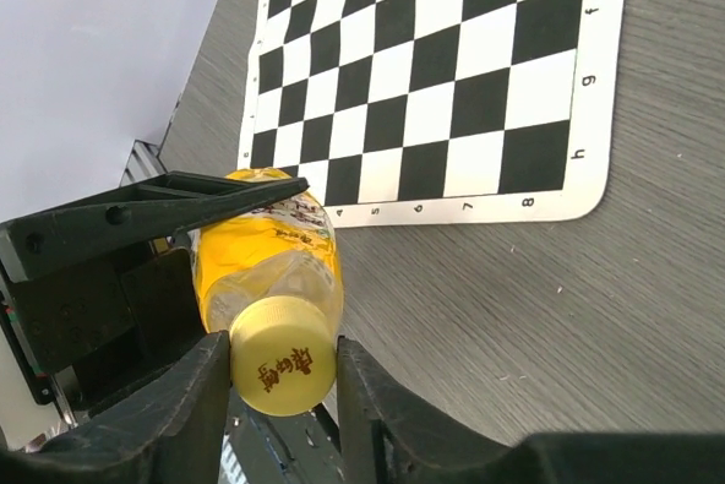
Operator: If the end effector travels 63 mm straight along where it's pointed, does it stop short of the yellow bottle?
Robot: No.
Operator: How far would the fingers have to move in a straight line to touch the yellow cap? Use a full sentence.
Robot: From the fingertips, the distance to the yellow cap comes to 9 mm.
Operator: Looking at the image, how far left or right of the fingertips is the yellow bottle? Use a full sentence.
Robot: The left-right offset of the yellow bottle with respect to the end effector is 5 mm to the left.
